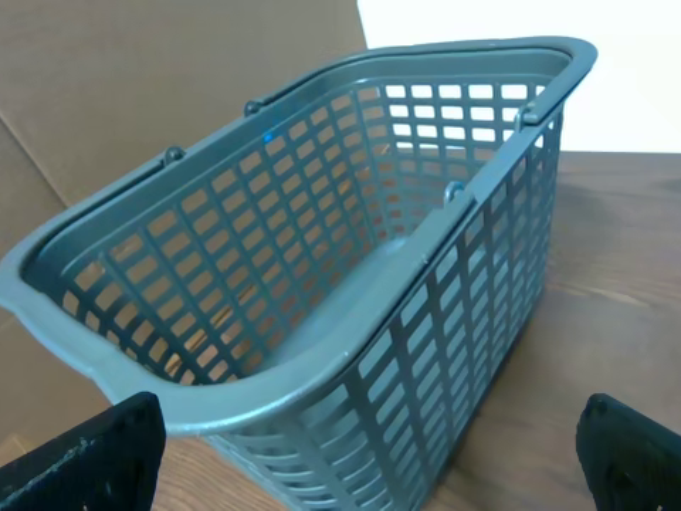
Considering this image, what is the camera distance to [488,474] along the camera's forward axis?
1.273 ft

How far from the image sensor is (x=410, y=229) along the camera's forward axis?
25.43 inches

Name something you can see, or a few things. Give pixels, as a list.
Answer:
- grey basket [236, 382]

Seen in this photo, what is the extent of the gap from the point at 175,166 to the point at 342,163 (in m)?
0.228

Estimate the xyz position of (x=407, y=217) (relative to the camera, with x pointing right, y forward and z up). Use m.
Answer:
(0.095, 0.640, 0.053)

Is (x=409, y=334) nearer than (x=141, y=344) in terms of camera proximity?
Yes

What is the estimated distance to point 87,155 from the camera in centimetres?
50.3

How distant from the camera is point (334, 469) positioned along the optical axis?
245 millimetres

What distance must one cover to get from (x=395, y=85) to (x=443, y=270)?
1.122ft

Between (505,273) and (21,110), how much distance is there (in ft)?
1.534

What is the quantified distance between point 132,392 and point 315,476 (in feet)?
0.356

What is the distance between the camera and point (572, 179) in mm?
689

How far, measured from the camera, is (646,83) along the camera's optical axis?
25.28 inches

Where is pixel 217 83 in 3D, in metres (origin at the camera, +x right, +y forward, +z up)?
(-0.158, 0.604, 0.223)

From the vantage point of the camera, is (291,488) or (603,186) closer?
(291,488)

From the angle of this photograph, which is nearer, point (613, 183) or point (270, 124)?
point (270, 124)

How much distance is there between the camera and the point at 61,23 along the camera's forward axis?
0.462 metres

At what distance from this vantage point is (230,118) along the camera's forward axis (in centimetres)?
62.8
